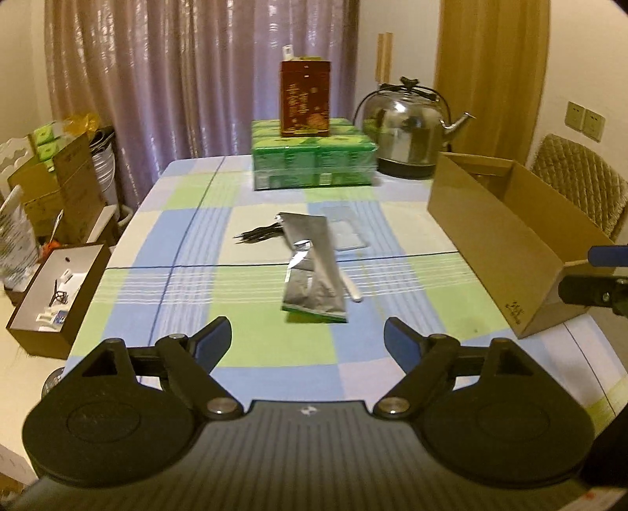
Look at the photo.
In the comparison between the red tin seen at (304,102) and the white spoon-like stick seen at (353,293), the closer to the camera is the white spoon-like stick.
Looking through the camera, the open cardboard box seen at (490,239) is about 36.7 cm away.
Seen from the camera, the spot at (223,11) lies at a depth of 105.0 cm.
